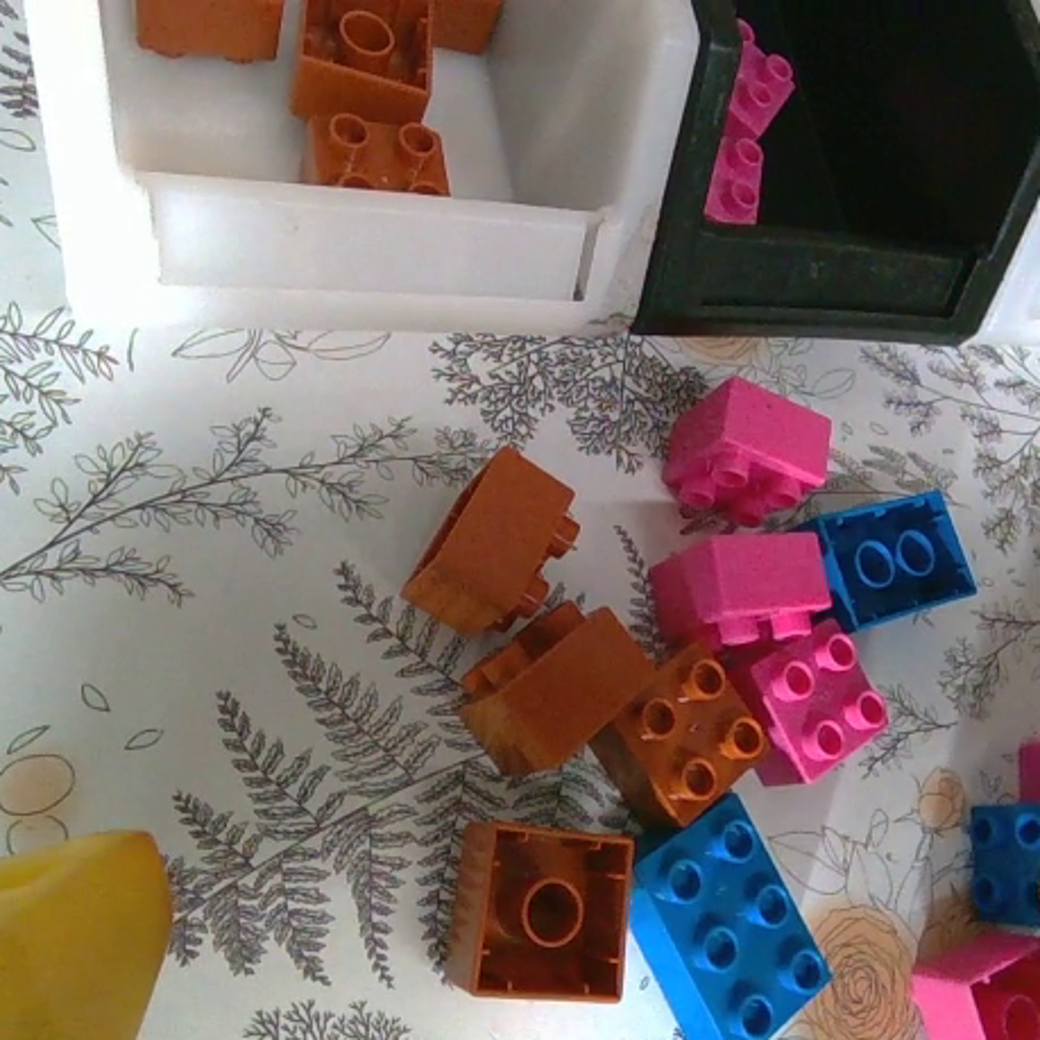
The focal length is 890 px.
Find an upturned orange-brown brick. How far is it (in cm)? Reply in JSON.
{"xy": [542, 914], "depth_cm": 17.7}
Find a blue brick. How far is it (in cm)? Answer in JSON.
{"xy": [735, 925], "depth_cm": 19.4}
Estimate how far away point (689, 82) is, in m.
0.186
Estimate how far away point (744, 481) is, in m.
0.222
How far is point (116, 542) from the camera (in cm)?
18.2
